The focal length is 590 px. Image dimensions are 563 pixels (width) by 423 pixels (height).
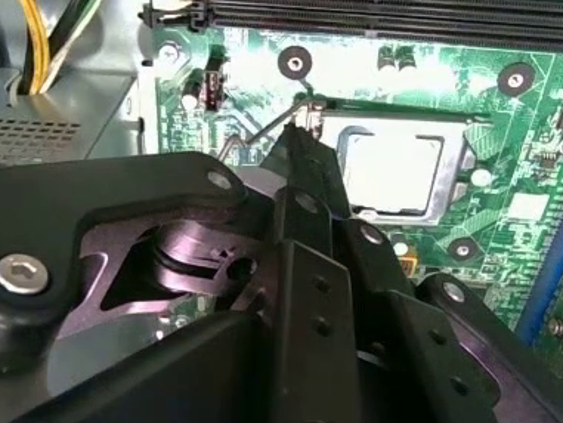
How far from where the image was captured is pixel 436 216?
0.231 m

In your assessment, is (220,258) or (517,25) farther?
(517,25)

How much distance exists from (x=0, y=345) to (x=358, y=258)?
72 millimetres

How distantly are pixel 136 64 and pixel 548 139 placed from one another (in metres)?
0.153

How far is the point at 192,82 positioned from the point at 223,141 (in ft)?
0.087

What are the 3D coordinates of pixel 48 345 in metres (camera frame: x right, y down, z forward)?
(-0.029, 0.017, 0.072)

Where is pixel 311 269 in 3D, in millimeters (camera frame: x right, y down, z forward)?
(5, 10, 98)

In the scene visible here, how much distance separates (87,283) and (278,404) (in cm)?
4.4

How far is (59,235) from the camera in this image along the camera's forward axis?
8.0 cm

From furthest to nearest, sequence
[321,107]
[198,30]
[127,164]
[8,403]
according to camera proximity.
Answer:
1. [321,107]
2. [198,30]
3. [127,164]
4. [8,403]

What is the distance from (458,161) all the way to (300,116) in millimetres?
60

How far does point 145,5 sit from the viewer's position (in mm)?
181

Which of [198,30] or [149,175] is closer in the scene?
[149,175]

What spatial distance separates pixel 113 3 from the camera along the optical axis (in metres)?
0.200

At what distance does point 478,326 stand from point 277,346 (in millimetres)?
55

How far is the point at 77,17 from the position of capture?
0.602 ft

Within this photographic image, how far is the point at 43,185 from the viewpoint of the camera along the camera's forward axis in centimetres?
8.7

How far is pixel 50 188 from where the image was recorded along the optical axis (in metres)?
0.087

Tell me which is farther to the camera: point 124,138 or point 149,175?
point 124,138

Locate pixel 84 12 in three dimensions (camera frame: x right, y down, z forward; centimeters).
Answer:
(-6.3, -6.4, 18.4)

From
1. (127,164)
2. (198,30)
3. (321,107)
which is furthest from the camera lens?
(321,107)

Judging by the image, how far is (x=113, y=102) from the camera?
0.196 meters

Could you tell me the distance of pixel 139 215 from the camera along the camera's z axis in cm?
9.5
